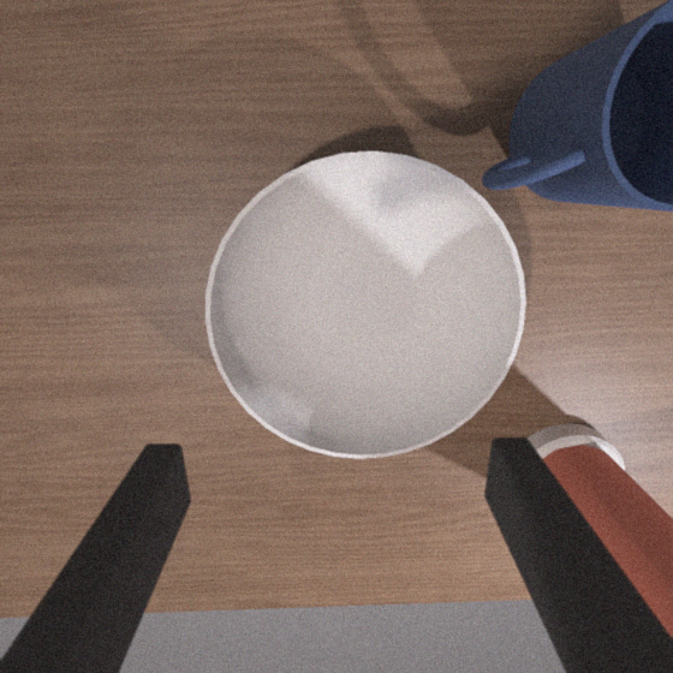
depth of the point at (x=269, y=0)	25.4 cm
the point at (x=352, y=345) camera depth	32.5 cm
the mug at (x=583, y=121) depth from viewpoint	19.7 cm
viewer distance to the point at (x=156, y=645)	172.1 cm
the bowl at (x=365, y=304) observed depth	31.4 cm
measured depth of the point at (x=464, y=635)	171.3 cm
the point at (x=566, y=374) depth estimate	33.9 cm
